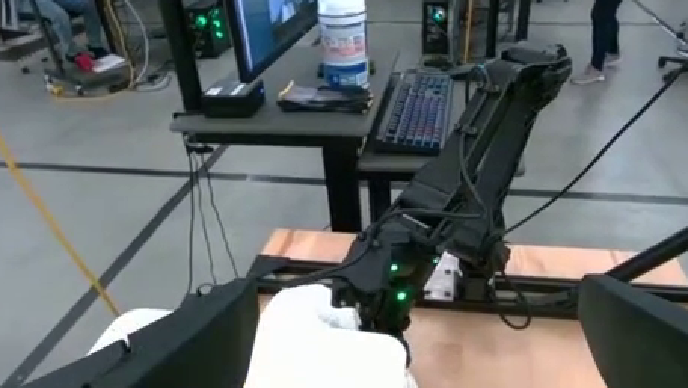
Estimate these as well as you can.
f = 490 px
Need depth of pixel (346, 123) from the camera. [m] Just the number.
1.10
Need depth of pixel (545, 314) from the camera. [m] Just the number.
0.75
Need depth of pixel (17, 337) from the camera. [m] Just the number.
2.03
